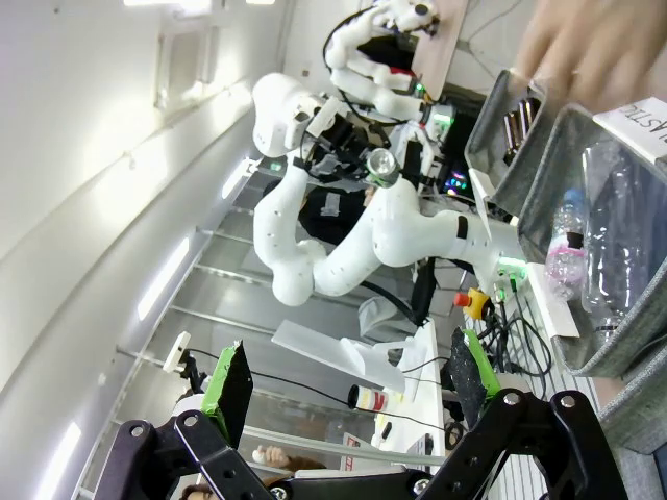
The point at (x=183, y=192) is at a depth of 318.8 centimeters.
The point at (x=573, y=118) is at a depth of 38.1 centimeters.
The point at (x=126, y=78) is at a depth of 193.5 centimeters.
The point at (x=59, y=16) is at a depth of 118.6 centimeters.
The point at (x=589, y=248) is at a depth of 35.9 centimeters.
The point at (x=126, y=306) is at a depth of 258.8 centimeters.
The scene depth at the point at (x=505, y=359) is 79.8 centimeters.
Between the point at (x=573, y=118) and the point at (x=126, y=78), the distance is 244.2 centimeters.
